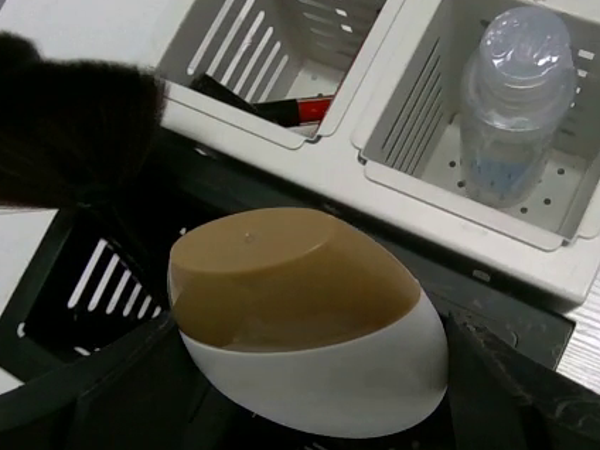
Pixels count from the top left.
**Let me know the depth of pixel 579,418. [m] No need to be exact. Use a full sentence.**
From the lens, pixel 579,418 is about 0.07 meters away.

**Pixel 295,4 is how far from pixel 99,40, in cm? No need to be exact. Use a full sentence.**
A straight line from pixel 99,40 to pixel 295,4 would be 20 centimeters long.

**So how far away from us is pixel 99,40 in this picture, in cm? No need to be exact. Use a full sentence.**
The estimated depth of pixel 99,40 from the camera is 42 centimeters.

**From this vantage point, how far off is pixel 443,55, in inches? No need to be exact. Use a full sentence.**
The estimated depth of pixel 443,55 from the camera is 9 inches.

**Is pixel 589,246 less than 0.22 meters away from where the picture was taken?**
Yes.

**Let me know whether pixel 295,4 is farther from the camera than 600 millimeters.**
No.

